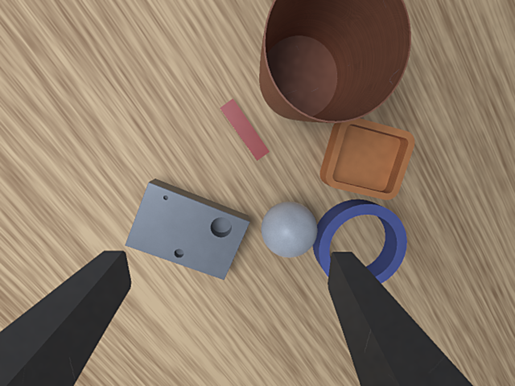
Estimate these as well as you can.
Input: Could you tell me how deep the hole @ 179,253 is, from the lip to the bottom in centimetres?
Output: 0.8
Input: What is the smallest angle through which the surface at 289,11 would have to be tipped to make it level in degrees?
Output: 86
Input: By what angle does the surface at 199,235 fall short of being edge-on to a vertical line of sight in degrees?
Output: 90
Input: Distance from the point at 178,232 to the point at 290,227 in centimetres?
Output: 11.3
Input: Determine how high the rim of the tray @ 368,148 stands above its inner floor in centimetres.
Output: 1.4
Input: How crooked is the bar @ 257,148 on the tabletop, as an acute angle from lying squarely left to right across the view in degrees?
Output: 55
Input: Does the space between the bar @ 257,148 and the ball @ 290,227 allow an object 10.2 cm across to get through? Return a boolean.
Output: False
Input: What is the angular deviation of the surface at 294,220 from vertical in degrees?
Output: 55
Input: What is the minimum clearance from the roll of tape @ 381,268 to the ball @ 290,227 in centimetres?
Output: 1.0
